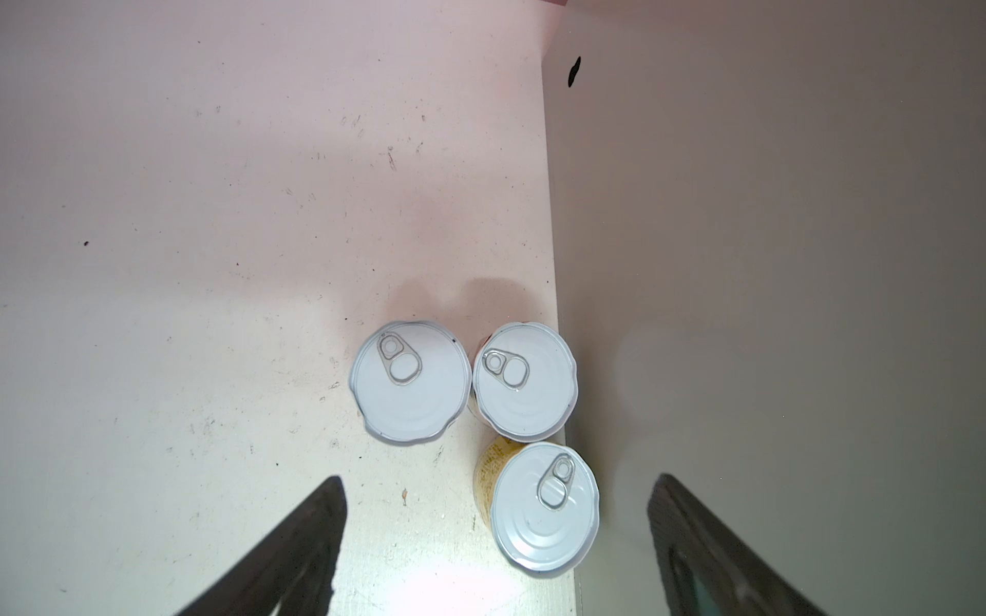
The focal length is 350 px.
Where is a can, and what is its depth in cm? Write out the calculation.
Position in the image: (412, 370)
Edges: (349, 382), (470, 382)
Size in pixels = 470 - 349 = 121 px
Physical size: about 7.4 cm
Depth = focal length * physical size / size in pixels = 350 * 7.4 / 121 = 21.4 cm
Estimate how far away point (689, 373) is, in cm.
16.5
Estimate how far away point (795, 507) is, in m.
0.119
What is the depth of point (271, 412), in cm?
24.8
